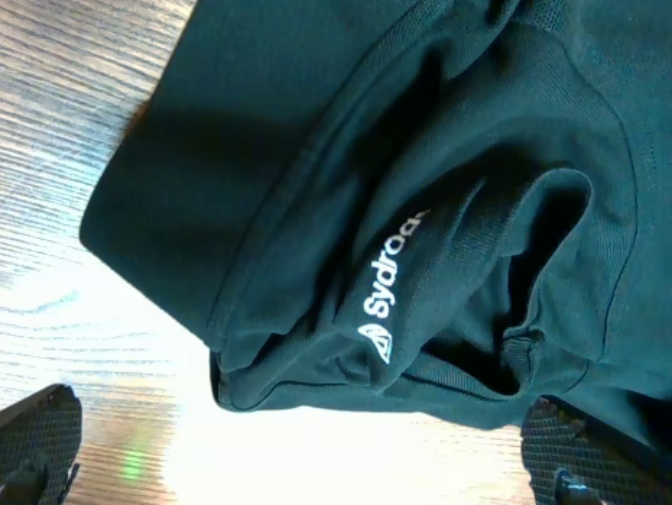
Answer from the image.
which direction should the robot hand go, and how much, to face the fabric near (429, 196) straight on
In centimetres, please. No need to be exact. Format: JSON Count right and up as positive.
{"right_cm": 4, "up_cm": 2}
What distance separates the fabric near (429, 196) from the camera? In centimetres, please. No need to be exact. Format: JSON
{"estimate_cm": 15}
